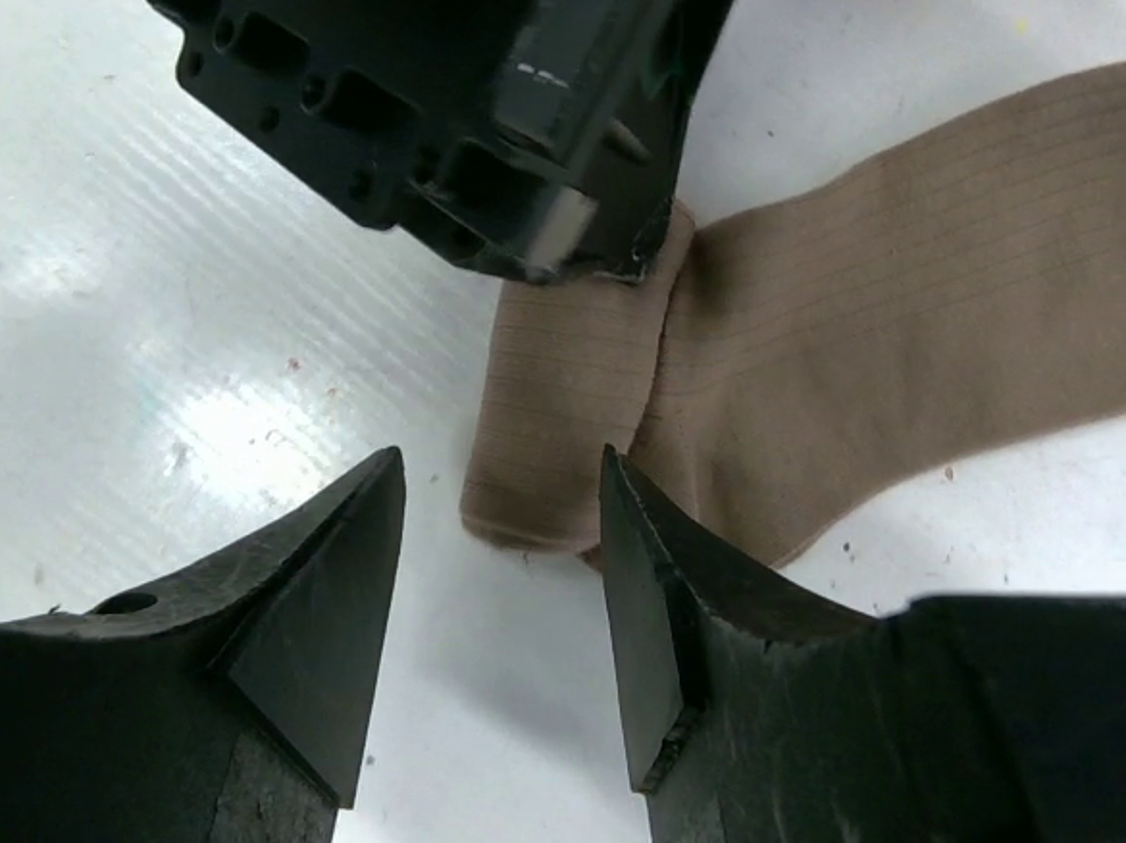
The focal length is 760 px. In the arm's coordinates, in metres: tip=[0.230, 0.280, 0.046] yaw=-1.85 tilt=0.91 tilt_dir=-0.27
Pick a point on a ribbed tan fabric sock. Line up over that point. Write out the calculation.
Ribbed tan fabric sock: at (897, 322)
Going straight down, the gripper lands at: (504, 462)
Error right in the picture: about 0.098 m
Error up in the picture: about 0.033 m
Picture right, in the arm's axes = (cos(yaw), sin(yaw)) = (cos(-1.85), sin(-1.85)) = (-0.276, -0.961)
Picture up, in the arm's axes = (-sin(yaw), cos(yaw)) = (0.961, -0.276)
Move = error right * picture right + error up * picture up = 0.098 * (-0.276, -0.961) + 0.033 * (0.961, -0.276) = (0.005, -0.103) m
Target = tip + move = (0.230, 0.280) + (0.005, -0.103) = (0.235, 0.177) m
Distance to move = sqrt(0.005^2 + (-0.103)^2) = 0.103 m
Lined up before moving (within 0.02 m)? 0.103 >= 0.02, so no
